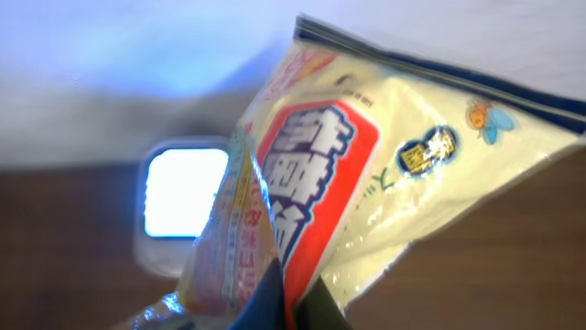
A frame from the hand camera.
Measured in 3D, the distance from point (56, 50) to point (285, 280) is 29.9 cm.
The 3D distance between point (211, 170) and point (114, 38) comes to 13.4 cm.
Point (285, 280) has a depth from the camera of 7.0 cm.
Point (211, 170) sits 27.4 cm from the camera.
From the look of it, point (114, 38) is 24.0 cm from the camera.
The estimated depth of point (216, 102) from the camera is 30.1 cm.
Point (56, 50) appears at a camera distance of 25.3 cm.
Point (449, 256) and point (216, 102) are 27.7 cm apart.
